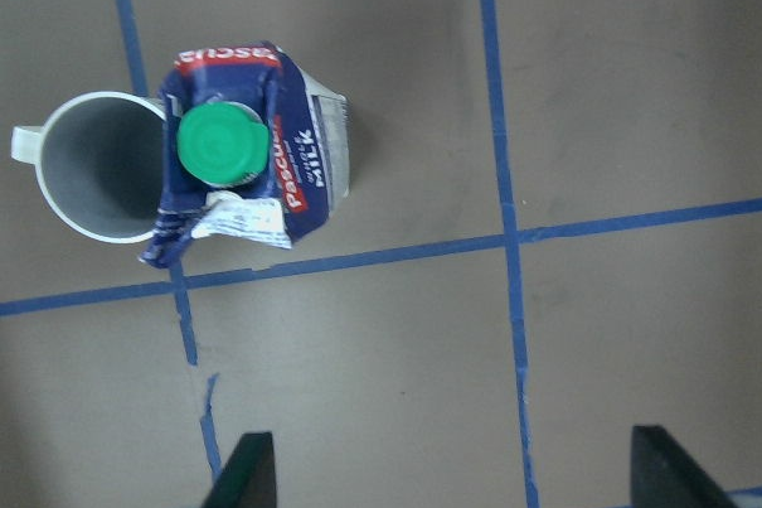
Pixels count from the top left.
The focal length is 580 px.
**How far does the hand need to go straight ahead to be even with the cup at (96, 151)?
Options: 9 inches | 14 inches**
9 inches

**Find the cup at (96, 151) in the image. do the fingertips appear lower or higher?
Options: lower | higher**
lower

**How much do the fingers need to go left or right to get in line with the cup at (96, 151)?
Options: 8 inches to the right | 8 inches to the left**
8 inches to the left

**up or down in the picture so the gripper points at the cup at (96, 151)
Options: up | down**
up

